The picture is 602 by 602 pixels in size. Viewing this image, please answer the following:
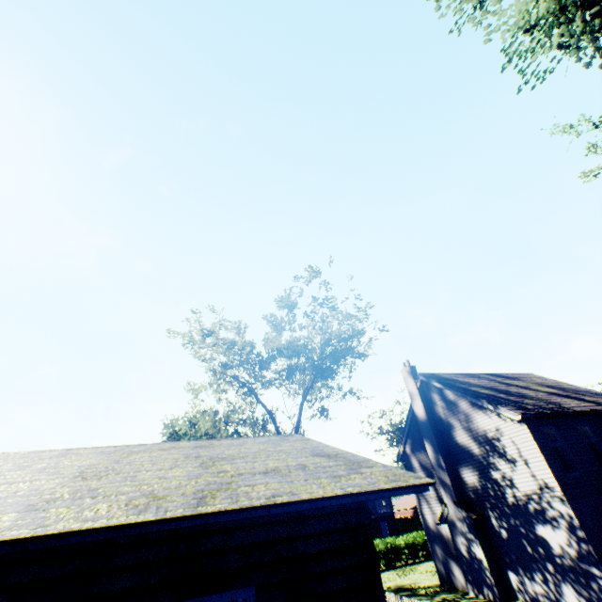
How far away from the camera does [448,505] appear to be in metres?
17.3

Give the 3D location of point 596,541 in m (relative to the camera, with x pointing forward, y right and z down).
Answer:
(11.81, 11.61, 9.43)

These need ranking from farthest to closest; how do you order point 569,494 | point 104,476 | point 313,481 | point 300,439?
point 569,494 > point 300,439 > point 104,476 > point 313,481

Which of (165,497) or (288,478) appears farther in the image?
(288,478)

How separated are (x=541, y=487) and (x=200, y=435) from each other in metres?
64.9

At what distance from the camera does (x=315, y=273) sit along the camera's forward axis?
72.8 ft

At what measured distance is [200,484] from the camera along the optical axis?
15.8 feet

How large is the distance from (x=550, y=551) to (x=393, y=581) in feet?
41.1

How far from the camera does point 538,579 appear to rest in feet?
43.3

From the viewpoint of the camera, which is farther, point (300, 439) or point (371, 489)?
point (300, 439)

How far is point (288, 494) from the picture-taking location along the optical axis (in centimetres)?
427

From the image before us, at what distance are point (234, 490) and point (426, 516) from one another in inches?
821

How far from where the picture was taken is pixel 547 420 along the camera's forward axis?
14805 mm

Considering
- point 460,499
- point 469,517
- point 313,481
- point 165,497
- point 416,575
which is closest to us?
point 165,497

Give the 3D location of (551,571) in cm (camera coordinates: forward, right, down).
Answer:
(1276, 1062, 1146)

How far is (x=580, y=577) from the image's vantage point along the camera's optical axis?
11820 millimetres

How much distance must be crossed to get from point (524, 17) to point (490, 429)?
20.0 metres

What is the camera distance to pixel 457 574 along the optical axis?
17.0m

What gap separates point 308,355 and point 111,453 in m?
17.9

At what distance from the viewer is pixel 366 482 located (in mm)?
4785

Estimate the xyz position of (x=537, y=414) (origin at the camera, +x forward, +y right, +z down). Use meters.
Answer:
(14.26, 11.21, 5.37)

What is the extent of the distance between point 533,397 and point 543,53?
19.8 m

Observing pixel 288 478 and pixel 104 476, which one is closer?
pixel 288 478
